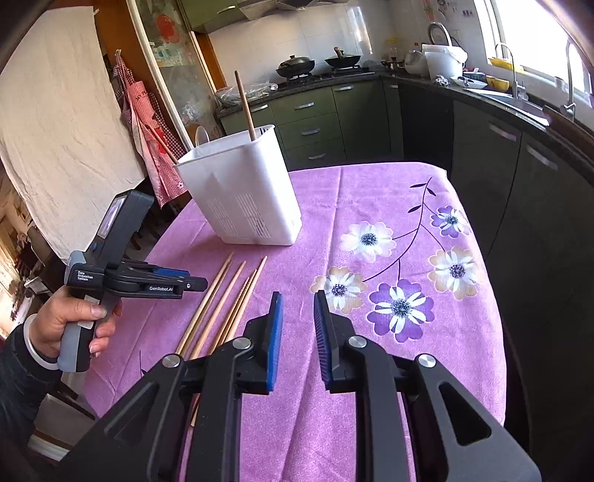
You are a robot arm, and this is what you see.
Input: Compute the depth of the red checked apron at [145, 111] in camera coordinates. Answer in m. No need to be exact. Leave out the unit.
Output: 0.90
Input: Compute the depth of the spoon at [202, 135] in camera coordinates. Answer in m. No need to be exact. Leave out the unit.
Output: 0.29
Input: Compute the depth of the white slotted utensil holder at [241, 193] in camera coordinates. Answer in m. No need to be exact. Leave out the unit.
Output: 0.27
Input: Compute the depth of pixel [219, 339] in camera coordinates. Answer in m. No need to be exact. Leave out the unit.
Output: 0.24
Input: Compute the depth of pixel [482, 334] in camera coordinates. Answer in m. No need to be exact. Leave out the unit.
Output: 0.16
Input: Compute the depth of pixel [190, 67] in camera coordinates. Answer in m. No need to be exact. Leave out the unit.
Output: 1.16
